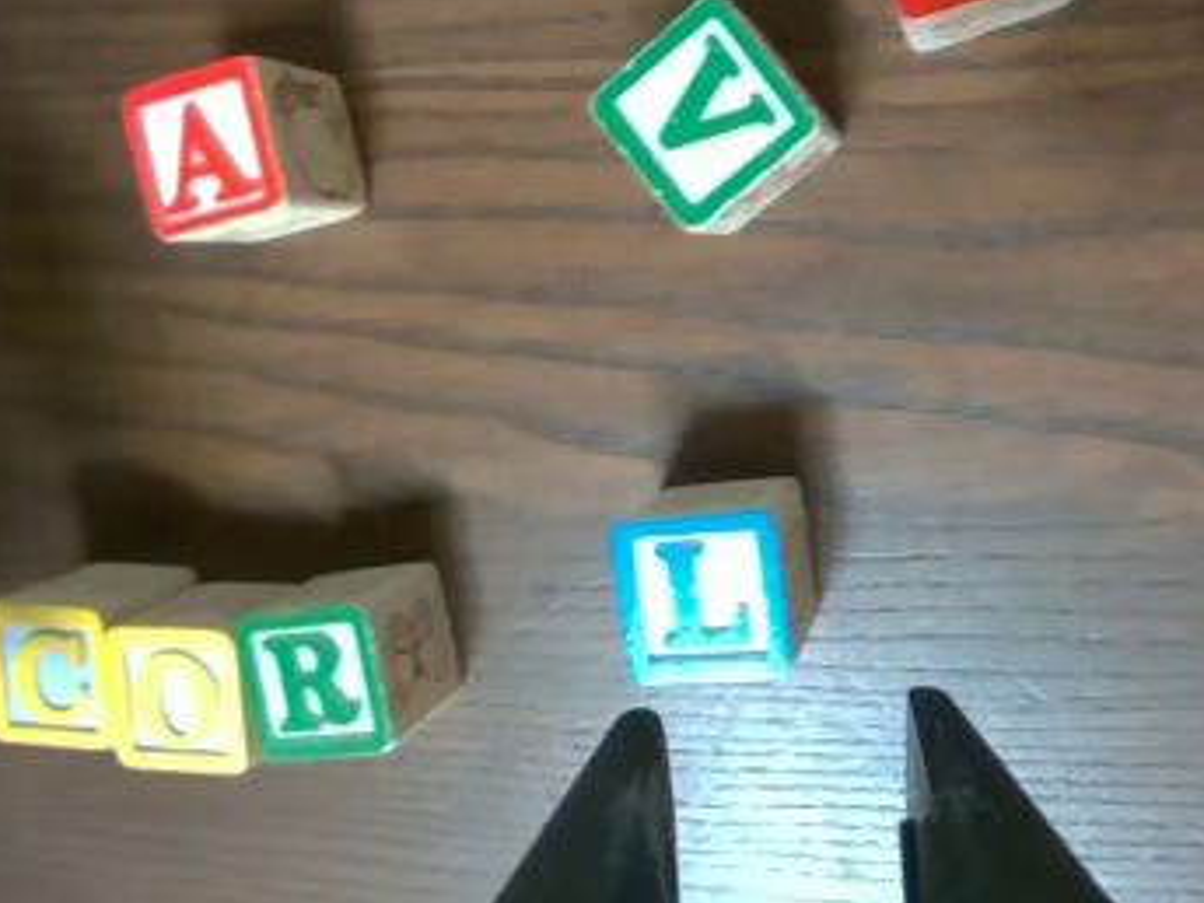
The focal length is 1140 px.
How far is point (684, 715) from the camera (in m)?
0.237
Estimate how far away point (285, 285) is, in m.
0.244
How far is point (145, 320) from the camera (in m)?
0.252
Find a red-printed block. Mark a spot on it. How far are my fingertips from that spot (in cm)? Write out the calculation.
Where the fingertips would meet: at (752, 800), depth ~ 9.5 cm
Red-printed block: at (243, 131), depth ~ 20.8 cm
Forward = object depth - fingertip depth = 20.8 - 9.5 = 11.3 cm
Right of the fingertips ~ -9.4 cm
Down from the fingertips ~ -8.1 cm
Straight-line distance = sqrt(forward**2 + right**2 + down**2) = sqrt(11.3**2 + (-9.4)**2 + (-8.1)**2) = 16.8 cm
